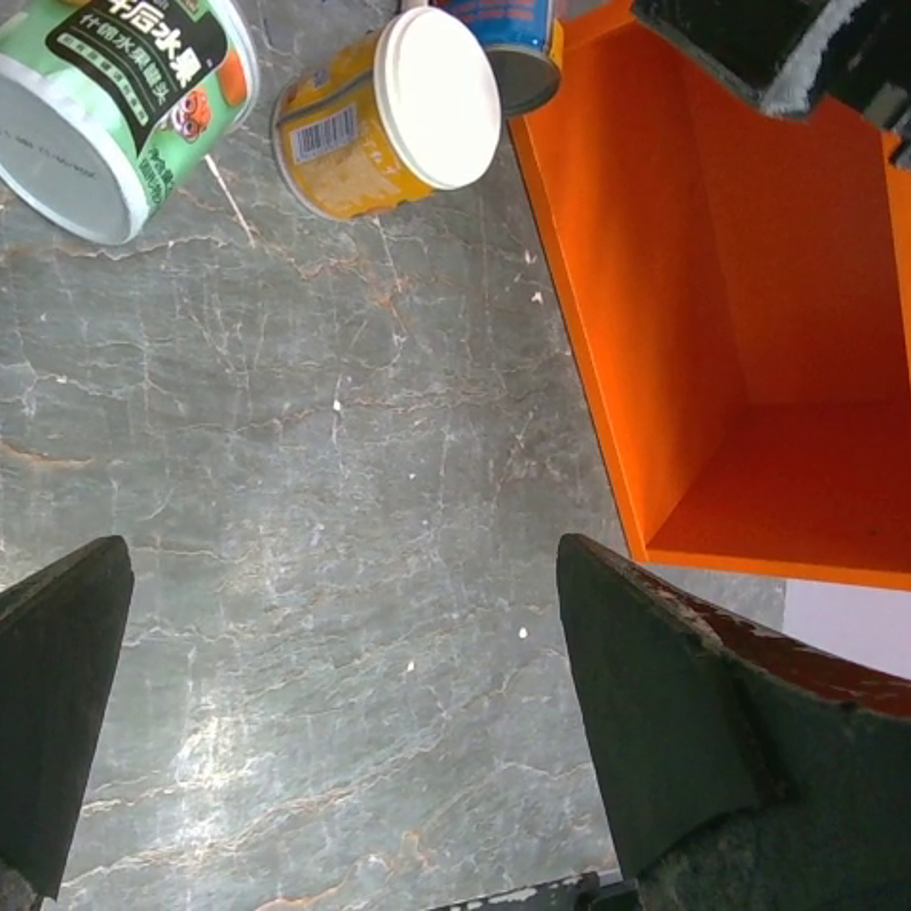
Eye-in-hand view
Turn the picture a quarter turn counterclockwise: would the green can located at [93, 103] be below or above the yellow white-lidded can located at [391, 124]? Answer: below
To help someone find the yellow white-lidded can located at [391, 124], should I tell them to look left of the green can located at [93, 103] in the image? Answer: no
